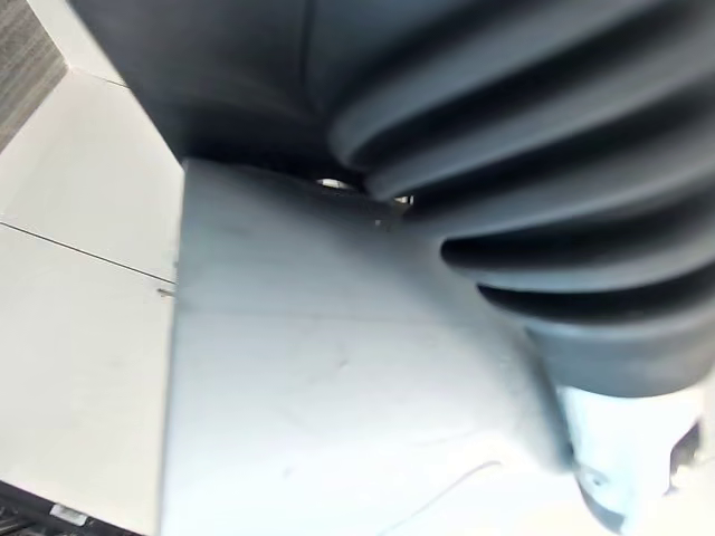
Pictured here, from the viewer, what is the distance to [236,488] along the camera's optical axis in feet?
0.20

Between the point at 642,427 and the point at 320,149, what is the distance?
3.24 inches

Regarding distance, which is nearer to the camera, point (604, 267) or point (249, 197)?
point (604, 267)

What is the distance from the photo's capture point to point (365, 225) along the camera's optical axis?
0.08 meters

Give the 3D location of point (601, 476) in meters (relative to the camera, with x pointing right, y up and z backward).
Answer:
(0.049, -0.042, -0.071)

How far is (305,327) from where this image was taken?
0.229 feet

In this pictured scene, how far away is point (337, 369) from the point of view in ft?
0.23

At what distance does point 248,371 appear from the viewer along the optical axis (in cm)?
6.5

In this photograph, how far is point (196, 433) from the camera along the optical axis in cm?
6.1

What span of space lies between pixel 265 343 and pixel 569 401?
6.4cm

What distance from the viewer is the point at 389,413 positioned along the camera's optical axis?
69 millimetres

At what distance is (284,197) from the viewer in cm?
7.8

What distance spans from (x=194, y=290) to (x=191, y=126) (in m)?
0.04

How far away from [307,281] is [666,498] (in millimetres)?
92

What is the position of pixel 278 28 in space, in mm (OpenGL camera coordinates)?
(-13, 36, -49)

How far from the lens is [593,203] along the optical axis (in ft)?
0.15

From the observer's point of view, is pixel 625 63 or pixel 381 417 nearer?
pixel 625 63

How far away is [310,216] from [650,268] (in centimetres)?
6.2

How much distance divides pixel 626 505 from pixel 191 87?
120 millimetres

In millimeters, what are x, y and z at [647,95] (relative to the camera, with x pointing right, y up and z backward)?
(33, 21, -39)
